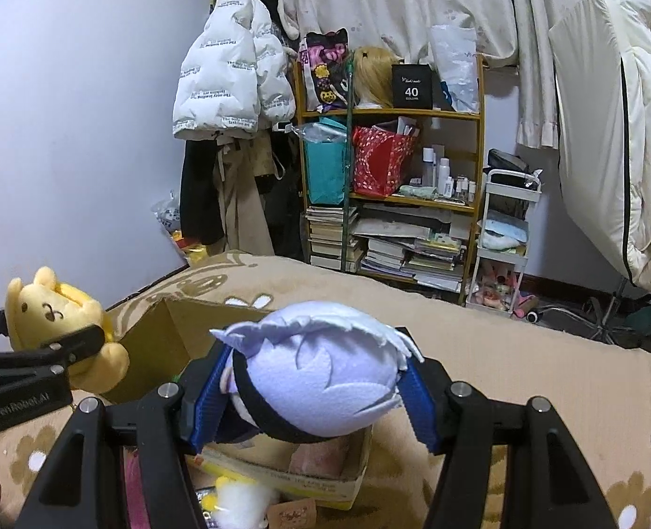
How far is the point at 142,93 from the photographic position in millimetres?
926

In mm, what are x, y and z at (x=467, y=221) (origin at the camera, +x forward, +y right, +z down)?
(986, 529, -158)

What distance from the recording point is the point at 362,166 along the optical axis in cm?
101.4

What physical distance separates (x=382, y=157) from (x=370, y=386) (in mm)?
1000

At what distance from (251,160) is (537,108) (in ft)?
3.747

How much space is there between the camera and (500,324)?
401 millimetres

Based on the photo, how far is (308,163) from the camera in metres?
1.046

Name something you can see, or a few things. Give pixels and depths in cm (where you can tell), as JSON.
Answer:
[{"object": "lavender-haired doll", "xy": [321, 383], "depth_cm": 7.8}, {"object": "bed", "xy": [551, 383]}]

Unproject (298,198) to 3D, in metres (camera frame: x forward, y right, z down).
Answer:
(1.241, -0.116, -0.287)

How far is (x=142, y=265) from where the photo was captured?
1157 mm

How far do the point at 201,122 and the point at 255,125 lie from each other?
185 millimetres

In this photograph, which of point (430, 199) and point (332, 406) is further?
point (430, 199)

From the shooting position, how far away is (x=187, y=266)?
4.489 feet

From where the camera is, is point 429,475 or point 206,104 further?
point 206,104

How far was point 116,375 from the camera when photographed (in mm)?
143

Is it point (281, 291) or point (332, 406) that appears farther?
point (281, 291)

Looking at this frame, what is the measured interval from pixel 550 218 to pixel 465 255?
0.465 meters

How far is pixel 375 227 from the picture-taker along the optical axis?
1128 mm
